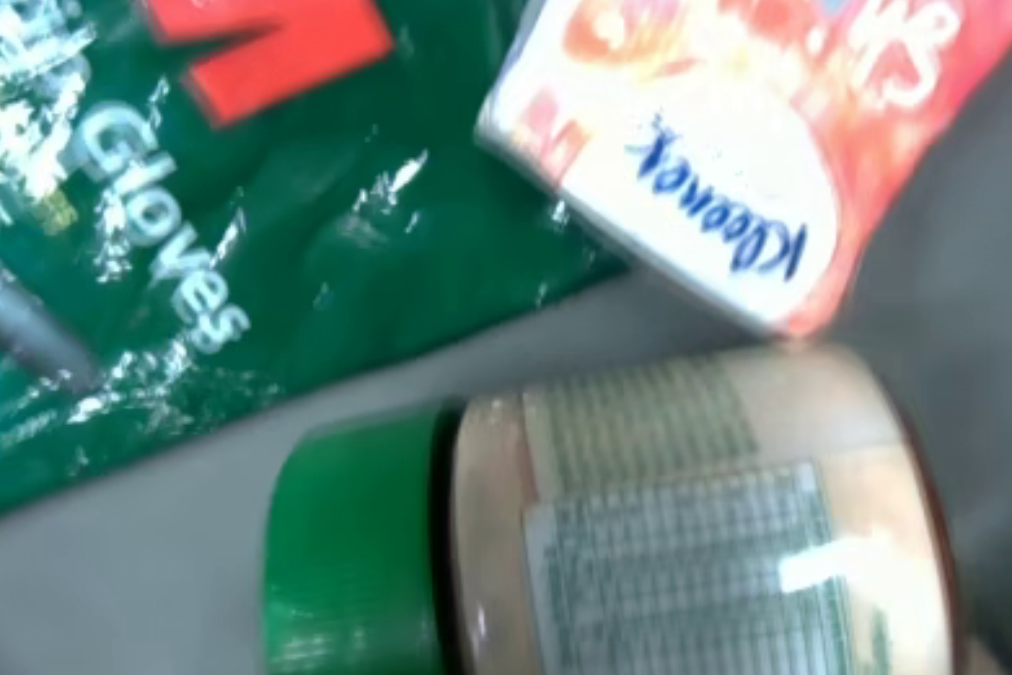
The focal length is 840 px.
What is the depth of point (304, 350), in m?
0.145
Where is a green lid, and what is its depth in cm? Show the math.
Location: (355, 655)
Endpoints: (268, 650), (438, 630)
Size in pixels = sqrt((438 - 268)^2 + (650 - 630)^2) = 171 px
True size: about 2.1 cm
Distance = focal length * true size / size in pixels = 840 * 2.1 / 171 = 10.3 cm
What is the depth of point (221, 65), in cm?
12.3
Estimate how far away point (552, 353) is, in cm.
15.7
